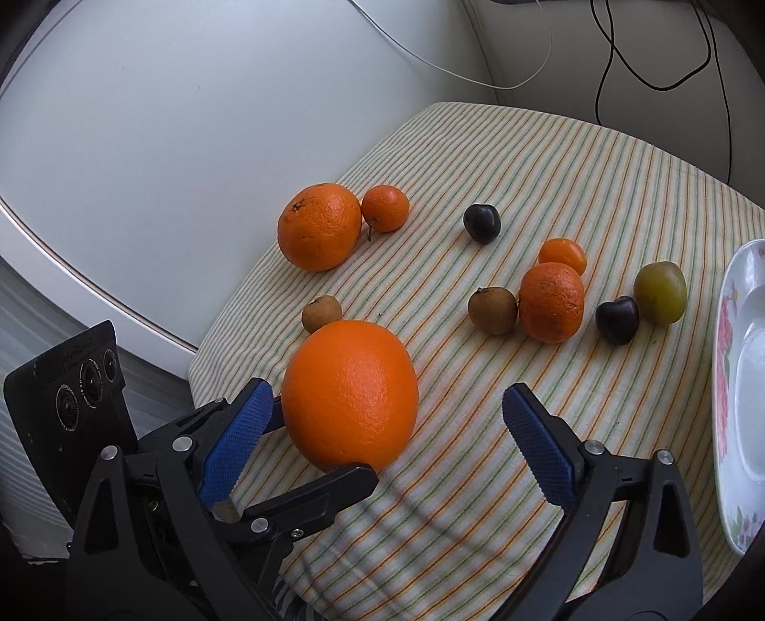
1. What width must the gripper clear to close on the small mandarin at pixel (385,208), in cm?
3.6 centimeters.
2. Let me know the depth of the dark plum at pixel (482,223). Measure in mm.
171 millimeters.
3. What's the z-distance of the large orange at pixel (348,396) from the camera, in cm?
11.0 centimeters.
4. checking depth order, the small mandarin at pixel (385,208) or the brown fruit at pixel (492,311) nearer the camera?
The brown fruit.
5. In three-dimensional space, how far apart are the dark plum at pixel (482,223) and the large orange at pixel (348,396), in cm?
12.9 centimeters.
